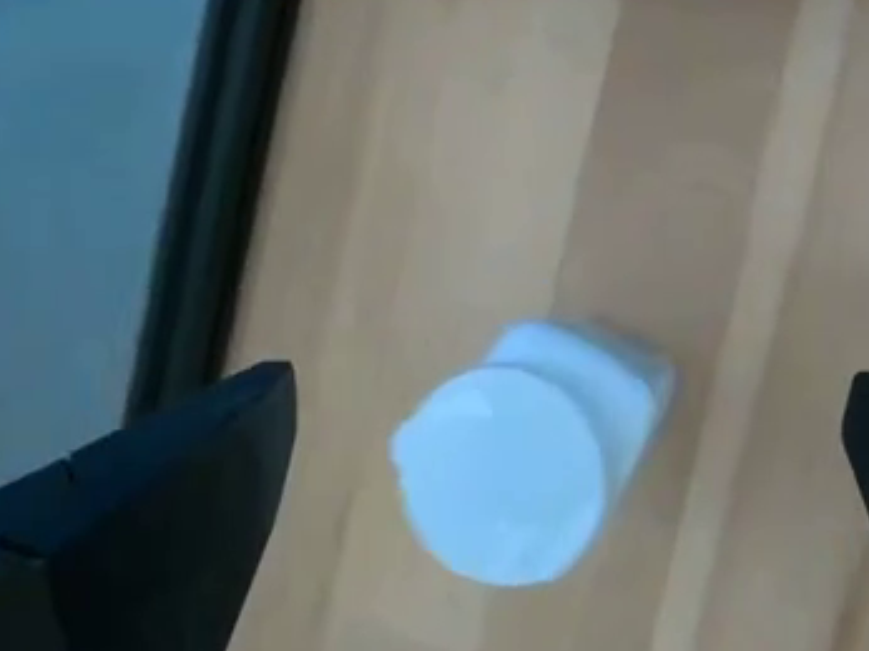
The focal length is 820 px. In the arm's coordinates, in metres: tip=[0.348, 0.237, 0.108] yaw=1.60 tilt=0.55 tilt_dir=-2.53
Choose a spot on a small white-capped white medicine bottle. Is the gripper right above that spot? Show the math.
Small white-capped white medicine bottle: at (518, 466)
Spot straight below the gripper: (634, 391)
Error right in the picture ≈ -0.017 m
Error up in the picture ≈ -0.012 m
Picture right, in the arm's axes = (cos(yaw), sin(yaw)) = (cos(1.60), sin(1.60)) = (-0.029, 1.000)
Picture up, in the arm's axes = (-sin(yaw), cos(yaw)) = (-1.000, -0.029)
Move = error right * picture right + error up * picture up = -0.017 * (-0.029, 1.000) + (-0.012) * (-1.000, -0.029) = (0.012, -0.017) m
New position = tip + move = (0.348, 0.237) + (0.012, -0.017) = (0.360, 0.220) m
Length of the move = sqrt(0.012^2 + (-0.017)^2) = 0.021 m
Lined up (within 0.02 m)? 0.021 >= 0.02, so no
